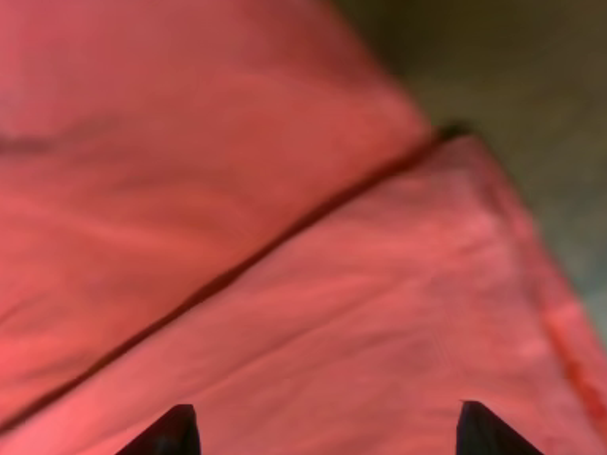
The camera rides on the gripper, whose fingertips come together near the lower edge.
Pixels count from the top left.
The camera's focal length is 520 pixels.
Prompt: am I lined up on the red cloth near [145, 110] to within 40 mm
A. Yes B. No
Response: B. No

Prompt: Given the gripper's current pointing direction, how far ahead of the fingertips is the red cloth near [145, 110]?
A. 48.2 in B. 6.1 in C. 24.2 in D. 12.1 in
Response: B. 6.1 in

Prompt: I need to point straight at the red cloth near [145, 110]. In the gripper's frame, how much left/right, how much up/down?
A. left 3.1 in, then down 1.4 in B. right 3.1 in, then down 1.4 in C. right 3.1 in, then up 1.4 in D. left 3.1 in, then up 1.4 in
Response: D. left 3.1 in, then up 1.4 in

